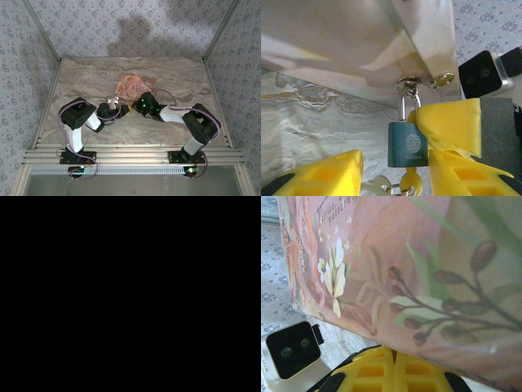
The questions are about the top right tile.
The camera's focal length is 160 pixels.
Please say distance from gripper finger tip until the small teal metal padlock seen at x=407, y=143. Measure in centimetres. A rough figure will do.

1 centimetre.

